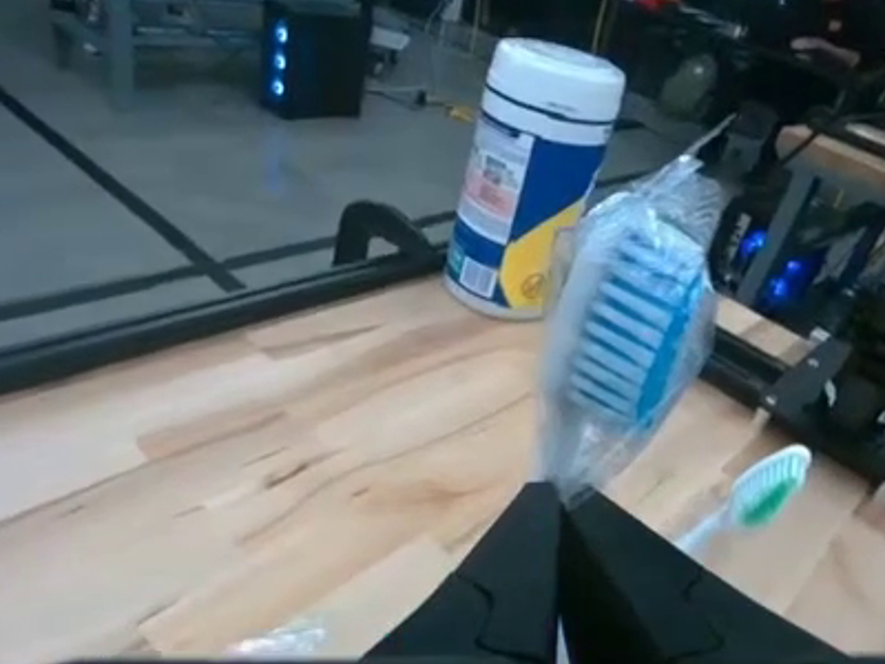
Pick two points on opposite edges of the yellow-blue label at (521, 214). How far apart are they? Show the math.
Real size: about 14.0 cm
Edge pixels: (498, 304), (540, 141)
Size in pixels = sqrt((540 - 498)^2 + (304 - 141)^2) = 168 px
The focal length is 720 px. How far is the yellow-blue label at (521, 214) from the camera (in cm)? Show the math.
Depth = focal length * real size / size in pixels = 720 * 14.0 / 168 = 60.0 cm
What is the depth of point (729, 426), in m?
0.578
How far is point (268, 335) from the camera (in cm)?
52.9
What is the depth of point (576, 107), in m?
0.533
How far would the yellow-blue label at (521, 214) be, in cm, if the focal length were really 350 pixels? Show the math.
Depth = focal length * real size / size in pixels = 350 * 14.0 / 168 = 29.2 cm
